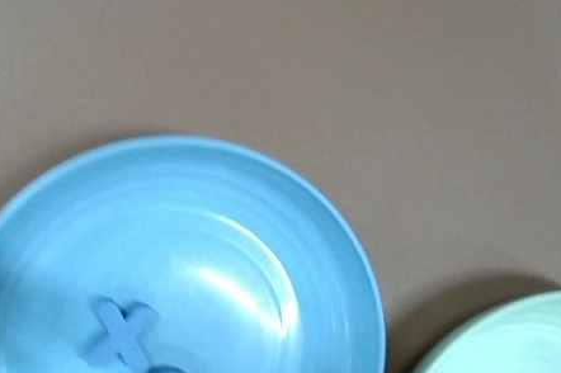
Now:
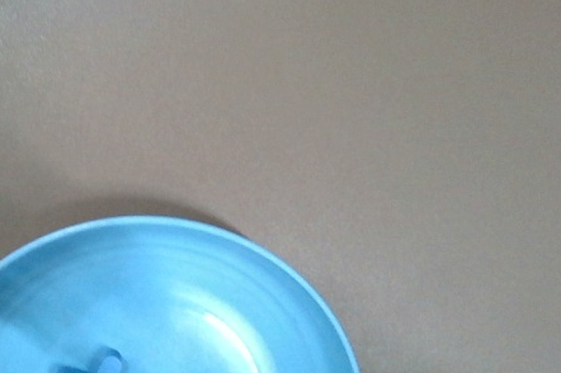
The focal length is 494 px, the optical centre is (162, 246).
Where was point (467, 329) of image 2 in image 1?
[449, 206]
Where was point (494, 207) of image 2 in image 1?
[446, 87]
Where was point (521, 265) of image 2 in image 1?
[482, 137]
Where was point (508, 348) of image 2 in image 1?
[489, 216]
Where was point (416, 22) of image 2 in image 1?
out of view
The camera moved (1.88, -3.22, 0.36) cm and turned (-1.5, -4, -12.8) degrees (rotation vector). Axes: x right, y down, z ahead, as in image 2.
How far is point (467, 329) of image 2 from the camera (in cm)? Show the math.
Same point in image 1: (449, 206)
Lens distortion: small
Without the rotation = (449, 206) rotated by (1.5, 4, 12.8) degrees = (500, 263)
Parallax in y = 263 - 329 = -66 px
Pixels from centre = 263 - 246 = 17 px
Depth = (focal length · move down - pixels from centre · move ahead) / parallax = (494 · (-3.22) - 17 · 0.36) / (-66) = (-1590.68 - 6.12) / (-66) = -1596.8 / (-66) = 24.2 cm
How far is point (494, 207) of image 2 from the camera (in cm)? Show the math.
Same point in image 1: (446, 87)
Lens distortion: small
Without the rotation = (446, 87) rotated by (1.5, 4, 12.8) degrees = (528, 140)
Parallax in y = 140 - 207 = -67 px
Pixels from centre = 140 - 246 = -106 px
Depth = (focal length · move down - pixels from centre · move ahead) / parallax = (494 · (-3.22) - (-106) · 0.36) / (-67) = (-1590.68 - (-38.16)) / (-67) = -1552.52 / (-67) = 23.2 cm
